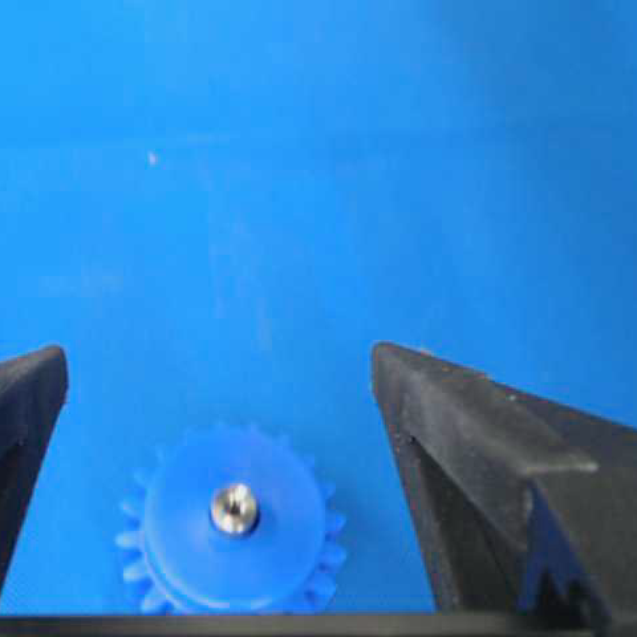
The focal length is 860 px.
Prompt: how wide would u say the shaft is
Response: 1.2 cm

Prompt: From the camera, how far is the gear?
Response: 22.0 cm

Prompt: What depth does the camera see the shaft at?
Response: 22.4 cm

Prompt: How far from the shaft at x=232, y=507 is the gear at x=202, y=556?
Response: 1.5 cm

